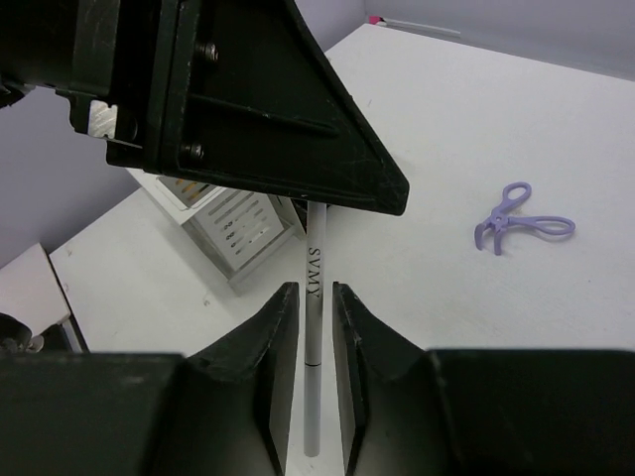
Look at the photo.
farther one between the spot at pixel (99, 285) and the white pencil @ (313, 268): the spot at pixel (99, 285)
spatial distance the organizer box @ (238, 223) to the white pencil @ (313, 268): 26.0 centimeters
camera-to-organizer box @ (238, 223) distance: 39.7 centimeters
the spot at pixel (215, 315) distance from viewpoint: 43.3 centimeters
straight-line distance the spot at pixel (215, 315) to the spot at pixel (595, 204): 41.2 centimeters
distance camera to the spot at pixel (211, 285): 46.2 centimeters
the spot at pixel (595, 204) z-depth: 38.8 centimeters
